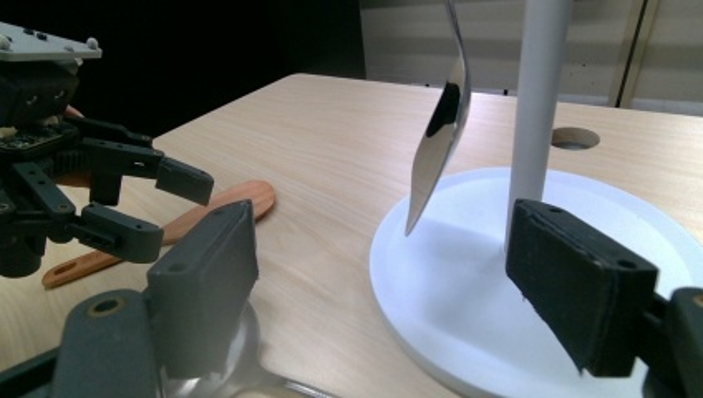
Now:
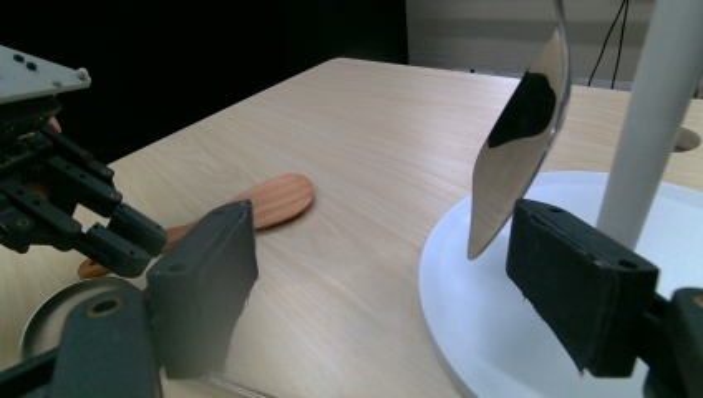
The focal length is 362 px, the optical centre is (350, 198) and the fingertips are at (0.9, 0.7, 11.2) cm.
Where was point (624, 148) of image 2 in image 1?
[517, 140]
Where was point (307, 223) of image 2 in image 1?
[270, 223]
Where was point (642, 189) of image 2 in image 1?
[535, 173]
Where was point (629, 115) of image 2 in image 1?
[518, 112]
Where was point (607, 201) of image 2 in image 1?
[512, 185]
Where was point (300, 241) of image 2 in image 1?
[264, 239]
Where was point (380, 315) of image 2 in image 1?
[336, 296]
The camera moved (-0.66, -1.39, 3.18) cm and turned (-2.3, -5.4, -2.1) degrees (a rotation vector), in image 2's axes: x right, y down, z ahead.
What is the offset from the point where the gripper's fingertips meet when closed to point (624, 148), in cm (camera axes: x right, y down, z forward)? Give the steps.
Match in image 1: (517, 140)
Lens distortion: small
With the camera's turn undone = (517, 140) rotated by (2.3, 5.4, 2.1) degrees = (564, 129)
Disparity in x = 564 - 624 = -60 px
Pixels from centre = 564 - 350 = 214 px
Depth = (focal length * move right - pixels from centre * move ahead) / disparity = (362 * (-0.66) - 214 * 3.18) / (-60) = (-238.92 - 680.52) / (-60) = -919.44 / (-60) = 15.3 cm
Right of the camera = (x - centre x) * depth / focal length = (624 - 350) * 15.3 / 362 = 11.6 cm
Down from the camera = (y - centre y) * depth / focal length = (148 - 198) * 15.3 / 362 = -2.1 cm
From the fingertips = (right, down, depth) - fingertips = (11.6, -2.1, 15.3) - (0.9, 0.7, 11.2) = (10.7, -2.8, 4.1) cm
Between the fingers? no
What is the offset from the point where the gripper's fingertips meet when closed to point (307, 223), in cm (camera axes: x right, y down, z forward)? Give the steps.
Match in image 1: (270, 223)
Lens distortion: small
With the camera's turn undone = (270, 223) rotated by (2.3, 5.4, 2.1) degrees = (305, 206)
Disparity in y = 206 - 223 = -17 px
Pixels from centre = 206 - 198 = 8 px
Depth = (focal length * move down - pixels from centre * move ahead) / disparity = (362 * (-1.39) - 8 * 3.18) / (-17) = (-503.18 - 25.44) / (-17) = -528.62 / (-17) = 31.1 cm
Right of the camera = (x - centre x) * depth / focal length = (307 - 350) * 31.1 / 362 = -3.7 cm
Down from the camera = (y - centre y) * depth / focal length = (223 - 198) * 31.1 / 362 = 2.1 cm
From the fingertips = (right, down, depth) - fingertips = (-3.7, 2.1, 31.1) - (0.9, 0.7, 11.2) = (-4.6, 1.4, 19.9) cm
Between the fingers? no
